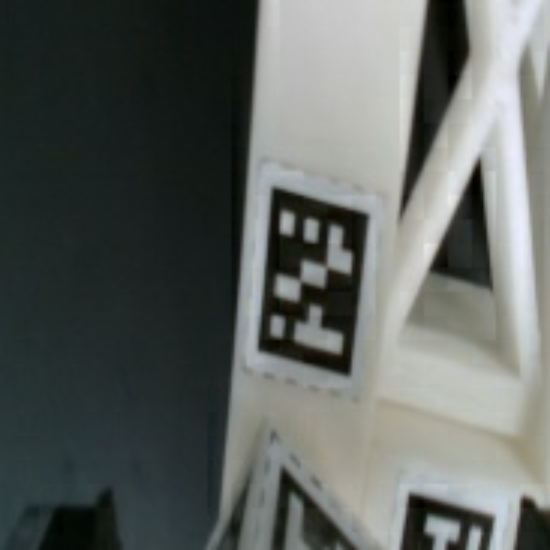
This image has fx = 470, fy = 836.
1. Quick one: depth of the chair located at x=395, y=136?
0.098 meters
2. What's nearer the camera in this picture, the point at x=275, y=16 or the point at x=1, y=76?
The point at x=275, y=16
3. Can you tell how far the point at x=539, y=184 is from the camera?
0.119 meters
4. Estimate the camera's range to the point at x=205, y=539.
0.222 meters
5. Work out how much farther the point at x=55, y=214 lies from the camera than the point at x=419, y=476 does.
0.089 meters
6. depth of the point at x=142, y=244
0.200 meters
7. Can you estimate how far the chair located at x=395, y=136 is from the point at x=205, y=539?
0.161 meters
